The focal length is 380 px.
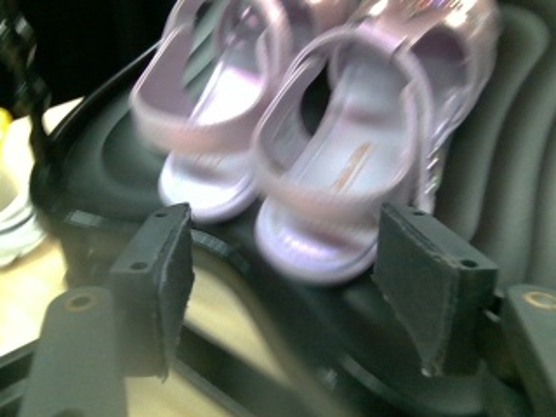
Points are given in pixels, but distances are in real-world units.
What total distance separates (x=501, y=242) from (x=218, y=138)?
0.117 metres

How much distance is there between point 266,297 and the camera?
14.9 cm

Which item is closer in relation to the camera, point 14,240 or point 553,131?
point 553,131

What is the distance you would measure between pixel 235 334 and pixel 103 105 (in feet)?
0.572

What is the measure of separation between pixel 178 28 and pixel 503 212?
15.9 centimetres

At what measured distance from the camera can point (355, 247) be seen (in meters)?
0.149

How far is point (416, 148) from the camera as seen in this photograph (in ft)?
0.442

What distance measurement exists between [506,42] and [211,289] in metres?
0.244

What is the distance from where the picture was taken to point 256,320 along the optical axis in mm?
155

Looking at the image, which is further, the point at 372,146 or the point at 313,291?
the point at 372,146

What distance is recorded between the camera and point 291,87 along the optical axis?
0.499ft

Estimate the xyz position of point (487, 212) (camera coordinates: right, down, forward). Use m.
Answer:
(0.086, 0.002, 0.161)

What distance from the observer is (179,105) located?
18.8 cm

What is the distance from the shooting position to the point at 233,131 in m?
0.144

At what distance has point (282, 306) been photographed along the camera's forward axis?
0.475 feet

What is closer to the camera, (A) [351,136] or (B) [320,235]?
(B) [320,235]

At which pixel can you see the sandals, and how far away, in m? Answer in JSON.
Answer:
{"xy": [301, 164], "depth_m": 0.181}

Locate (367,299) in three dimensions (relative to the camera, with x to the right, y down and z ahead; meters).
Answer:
(0.034, 0.035, 0.148)
